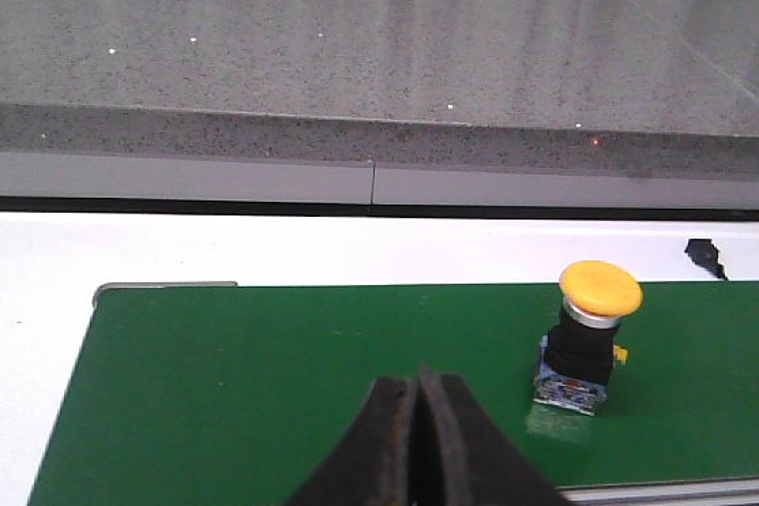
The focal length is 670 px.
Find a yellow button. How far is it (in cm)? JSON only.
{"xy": [600, 288], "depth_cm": 31.9}
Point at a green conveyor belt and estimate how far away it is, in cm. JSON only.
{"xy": [210, 394], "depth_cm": 33.6}
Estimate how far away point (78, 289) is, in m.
0.49
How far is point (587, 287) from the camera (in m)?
0.32
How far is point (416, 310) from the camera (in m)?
0.41
